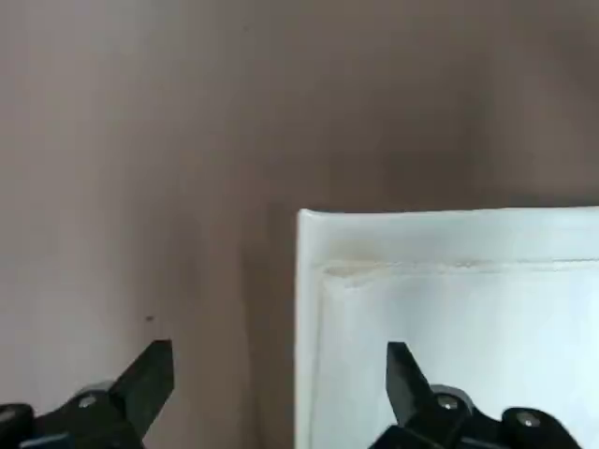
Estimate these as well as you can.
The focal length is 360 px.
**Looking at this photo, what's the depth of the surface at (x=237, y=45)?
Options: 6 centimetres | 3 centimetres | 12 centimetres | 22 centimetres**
22 centimetres

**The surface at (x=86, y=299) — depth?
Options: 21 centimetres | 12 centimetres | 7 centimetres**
21 centimetres

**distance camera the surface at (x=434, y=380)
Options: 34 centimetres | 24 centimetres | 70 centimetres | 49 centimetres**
24 centimetres

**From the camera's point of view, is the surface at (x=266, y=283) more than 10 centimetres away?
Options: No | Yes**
Yes

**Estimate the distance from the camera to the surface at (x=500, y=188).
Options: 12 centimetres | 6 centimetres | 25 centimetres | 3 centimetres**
25 centimetres

